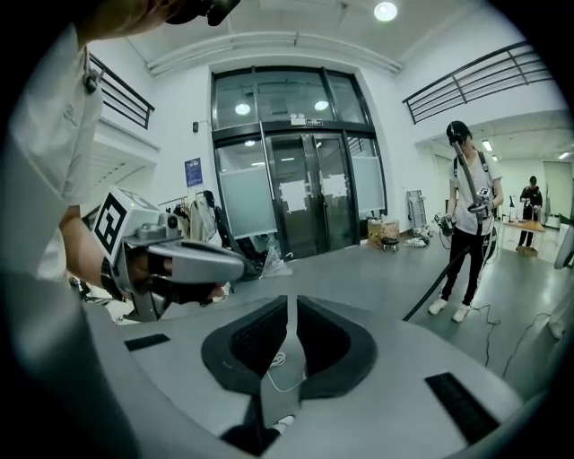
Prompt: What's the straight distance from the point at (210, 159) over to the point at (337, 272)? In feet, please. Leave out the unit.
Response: 9.1

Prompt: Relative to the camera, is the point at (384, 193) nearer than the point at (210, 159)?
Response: no

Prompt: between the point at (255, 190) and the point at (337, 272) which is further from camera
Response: point at (255, 190)

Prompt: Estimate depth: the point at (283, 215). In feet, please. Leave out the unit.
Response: 8.4

